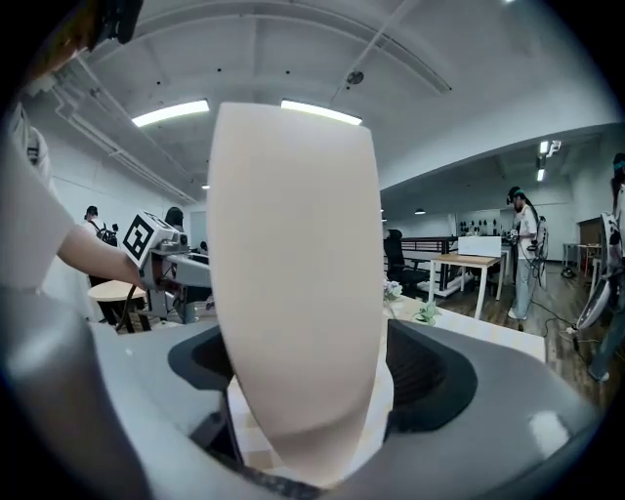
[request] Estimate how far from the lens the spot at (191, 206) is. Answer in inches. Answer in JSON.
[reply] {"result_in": 170.5}
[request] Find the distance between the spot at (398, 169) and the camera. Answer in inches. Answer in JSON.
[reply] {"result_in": 100.7}
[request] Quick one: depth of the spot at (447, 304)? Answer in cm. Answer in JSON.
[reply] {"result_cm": 167.9}
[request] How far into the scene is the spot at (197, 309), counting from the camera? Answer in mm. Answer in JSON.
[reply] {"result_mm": 2000}
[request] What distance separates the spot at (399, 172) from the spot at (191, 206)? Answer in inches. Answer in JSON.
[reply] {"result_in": 253.0}
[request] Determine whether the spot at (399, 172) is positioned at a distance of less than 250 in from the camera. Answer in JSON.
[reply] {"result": true}
